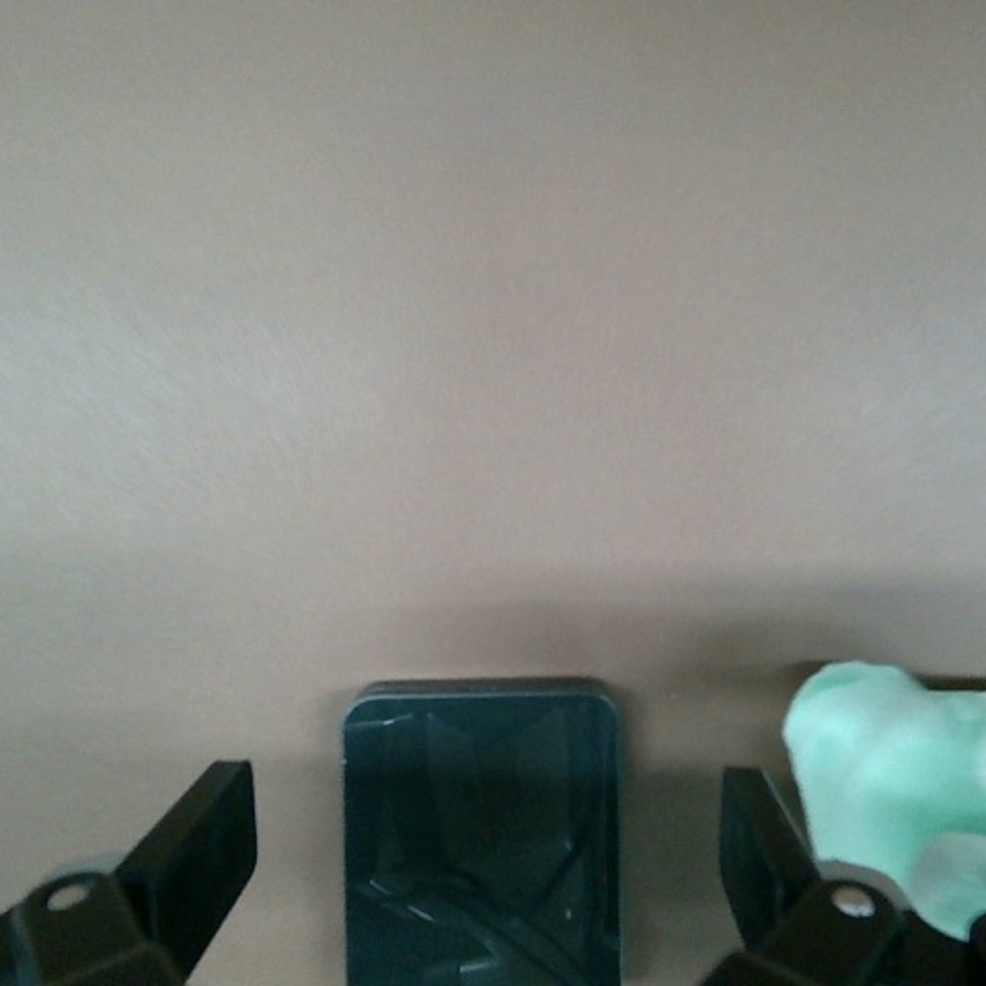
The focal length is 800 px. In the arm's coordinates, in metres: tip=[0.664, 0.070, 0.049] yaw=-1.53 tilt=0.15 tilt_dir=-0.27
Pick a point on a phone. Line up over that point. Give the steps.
Phone: at (483, 802)
Going straight down, the gripper lands at: (496, 731)
Error right in the image ≈ -0.004 m
Error up in the image ≈ -0.018 m
Image right, in the arm's axes = (cos(yaw), sin(yaw)) = (cos(-1.53), sin(-1.53)) = (0.041, -0.999)
Image up, in the arm's axes = (-sin(yaw), cos(yaw)) = (0.999, 0.041)
Move = error right × image right + error up × image up = -0.004 × (0.041, -0.999) + (-0.018) × (0.999, 0.041) = (-0.018, 0.003) m
New position = tip + move = (0.664, 0.070) + (-0.018, 0.003) = (0.646, 0.073) m
Length of the move = √((-0.018)² + 0.003²) = 0.018 m
Lined up already (within 0.02 m)? 0.018 < 0.02, so yes
